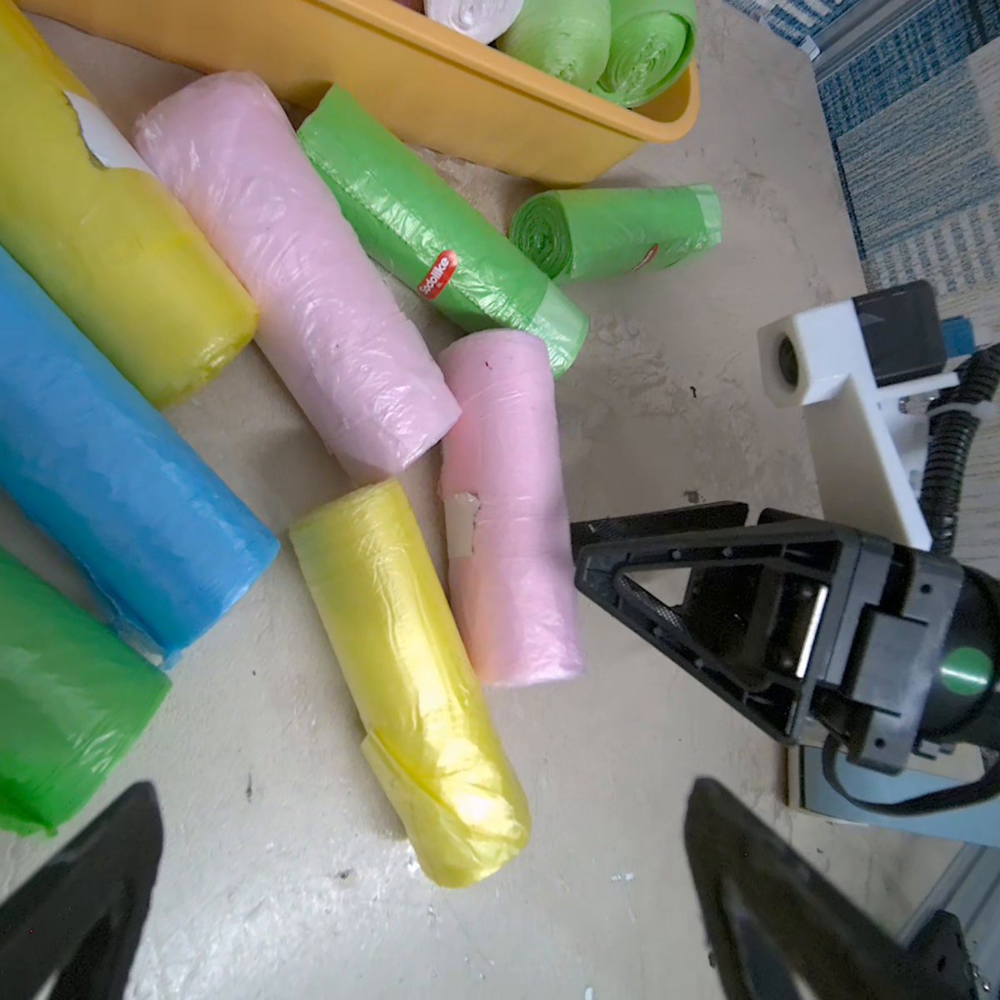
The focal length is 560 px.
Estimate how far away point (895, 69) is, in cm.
56.0
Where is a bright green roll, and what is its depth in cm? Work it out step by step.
Position in the image: (428, 237)
Edge pixels: (305, 121), (567, 369)
Size in the image = √((567 - 305)² + (369 - 121)²) = 361 px
Physical size ≈ 14.2 cm
Distance = focal length · physical size / size in the image = 560 · 14.2 / 361 = 22.0 cm
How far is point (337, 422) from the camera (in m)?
0.201
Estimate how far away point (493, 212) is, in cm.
29.4
